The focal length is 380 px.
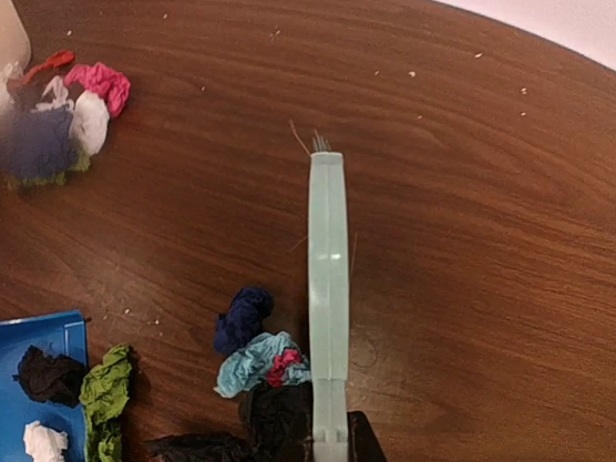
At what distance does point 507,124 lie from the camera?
27.9cm

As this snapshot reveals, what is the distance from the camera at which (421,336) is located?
20.4cm

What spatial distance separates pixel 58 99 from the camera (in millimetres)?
265

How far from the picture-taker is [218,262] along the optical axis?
226 mm

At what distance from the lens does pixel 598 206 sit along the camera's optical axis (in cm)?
24.2

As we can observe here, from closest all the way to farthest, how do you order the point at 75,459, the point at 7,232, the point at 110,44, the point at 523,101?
the point at 75,459 → the point at 7,232 → the point at 523,101 → the point at 110,44

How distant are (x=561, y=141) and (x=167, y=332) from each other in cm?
34.3

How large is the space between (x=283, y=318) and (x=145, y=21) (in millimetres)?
368

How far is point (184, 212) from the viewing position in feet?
0.796

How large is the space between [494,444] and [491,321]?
0.075 meters

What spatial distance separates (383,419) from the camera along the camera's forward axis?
18.3cm

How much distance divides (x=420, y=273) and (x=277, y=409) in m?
0.116

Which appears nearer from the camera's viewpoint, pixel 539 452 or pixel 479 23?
pixel 539 452

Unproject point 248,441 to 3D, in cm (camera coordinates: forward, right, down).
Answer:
(17.4, -3.2, 11.0)

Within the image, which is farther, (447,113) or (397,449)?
(447,113)

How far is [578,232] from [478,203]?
0.290ft

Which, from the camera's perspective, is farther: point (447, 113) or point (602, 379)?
point (447, 113)

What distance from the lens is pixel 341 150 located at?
0.866 ft

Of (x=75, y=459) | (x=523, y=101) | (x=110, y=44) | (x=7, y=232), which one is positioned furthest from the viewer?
(x=110, y=44)

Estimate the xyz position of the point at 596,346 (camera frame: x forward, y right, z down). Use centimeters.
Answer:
(19.3, 19.4, 7.9)

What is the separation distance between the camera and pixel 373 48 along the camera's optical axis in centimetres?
32.1

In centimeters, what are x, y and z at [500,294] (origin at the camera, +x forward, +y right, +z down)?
(21.3, 12.1, 4.0)

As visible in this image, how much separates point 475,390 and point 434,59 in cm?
28.6
